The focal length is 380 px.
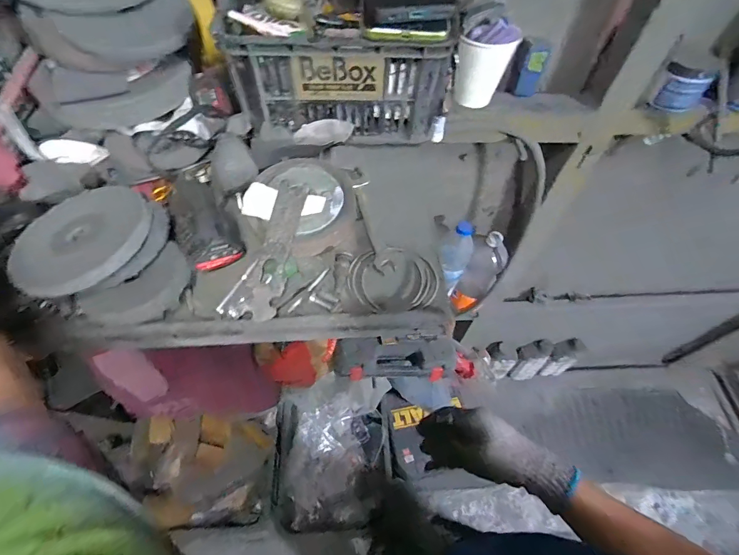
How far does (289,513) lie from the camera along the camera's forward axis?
1.071 metres

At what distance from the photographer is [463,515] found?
122.1 centimetres

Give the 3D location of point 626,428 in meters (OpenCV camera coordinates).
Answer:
(0.964, 0.567, 1.414)

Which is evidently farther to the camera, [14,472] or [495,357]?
[495,357]

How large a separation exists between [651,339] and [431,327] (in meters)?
1.436

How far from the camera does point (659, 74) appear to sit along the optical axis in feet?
1.622

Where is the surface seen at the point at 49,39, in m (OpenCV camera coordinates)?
(-0.299, -0.222, 0.348)

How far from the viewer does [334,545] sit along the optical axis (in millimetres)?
1138

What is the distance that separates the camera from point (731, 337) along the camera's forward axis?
1.218 metres

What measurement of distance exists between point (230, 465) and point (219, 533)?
24.2 cm

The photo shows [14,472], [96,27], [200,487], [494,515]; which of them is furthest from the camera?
[494,515]

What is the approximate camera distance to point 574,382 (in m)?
1.415

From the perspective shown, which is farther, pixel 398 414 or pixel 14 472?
pixel 398 414

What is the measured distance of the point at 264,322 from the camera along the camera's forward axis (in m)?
0.317

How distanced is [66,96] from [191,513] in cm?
101.1

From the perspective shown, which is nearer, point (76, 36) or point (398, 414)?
point (76, 36)

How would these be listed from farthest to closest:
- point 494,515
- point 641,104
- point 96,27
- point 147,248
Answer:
1. point 494,515
2. point 641,104
3. point 96,27
4. point 147,248

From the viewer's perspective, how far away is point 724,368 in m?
1.299

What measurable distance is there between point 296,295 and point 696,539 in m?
1.603

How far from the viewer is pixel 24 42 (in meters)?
0.366

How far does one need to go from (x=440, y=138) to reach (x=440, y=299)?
0.762ft

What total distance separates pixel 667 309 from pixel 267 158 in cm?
139.7

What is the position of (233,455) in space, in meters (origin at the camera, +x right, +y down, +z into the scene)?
(-0.367, 0.478, 1.010)
